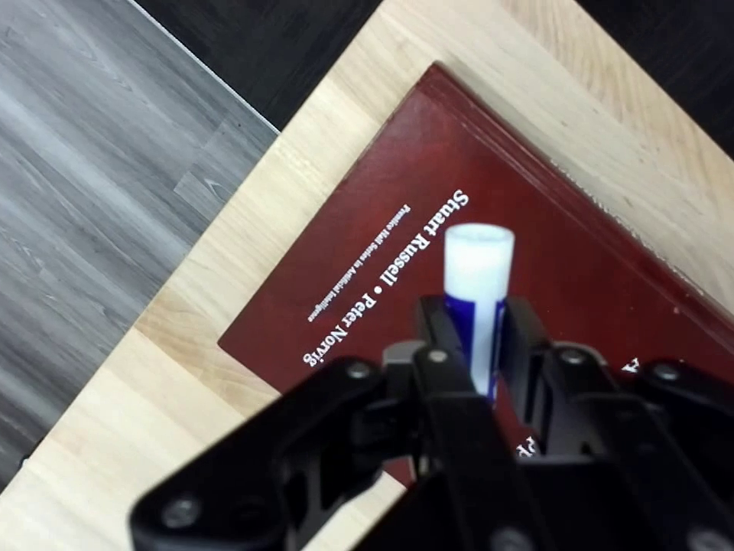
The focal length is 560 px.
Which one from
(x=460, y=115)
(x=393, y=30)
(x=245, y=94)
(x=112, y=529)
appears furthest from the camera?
(x=245, y=94)

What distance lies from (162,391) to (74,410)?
7.6 cm

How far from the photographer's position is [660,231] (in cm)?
30.5

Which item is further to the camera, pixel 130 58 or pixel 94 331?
pixel 94 331

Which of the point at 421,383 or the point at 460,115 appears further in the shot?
the point at 460,115

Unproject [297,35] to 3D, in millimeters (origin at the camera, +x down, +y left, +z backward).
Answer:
(-480, 140, -1124)

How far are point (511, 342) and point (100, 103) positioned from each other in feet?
4.319

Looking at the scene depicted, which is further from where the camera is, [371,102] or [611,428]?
[371,102]

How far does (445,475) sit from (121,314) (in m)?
1.474

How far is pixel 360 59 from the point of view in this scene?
0.300 m

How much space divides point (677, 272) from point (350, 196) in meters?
0.168

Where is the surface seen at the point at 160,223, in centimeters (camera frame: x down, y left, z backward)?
(-12.2, 48.2, -131.2)

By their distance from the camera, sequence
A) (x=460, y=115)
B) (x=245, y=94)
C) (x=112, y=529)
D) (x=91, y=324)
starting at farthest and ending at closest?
(x=91, y=324) > (x=245, y=94) > (x=112, y=529) > (x=460, y=115)

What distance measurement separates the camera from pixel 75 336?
1.461m

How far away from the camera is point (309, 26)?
1.115 metres

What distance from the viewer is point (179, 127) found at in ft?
4.023

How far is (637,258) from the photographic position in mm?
274

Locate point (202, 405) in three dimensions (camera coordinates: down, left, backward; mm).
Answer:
(91, 115, -394)

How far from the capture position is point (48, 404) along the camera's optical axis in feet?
5.093

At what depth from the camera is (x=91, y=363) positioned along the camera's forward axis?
1.482 meters

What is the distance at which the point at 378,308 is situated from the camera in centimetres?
30.7

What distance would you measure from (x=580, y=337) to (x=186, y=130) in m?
1.117

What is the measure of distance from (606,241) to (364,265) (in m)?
0.122
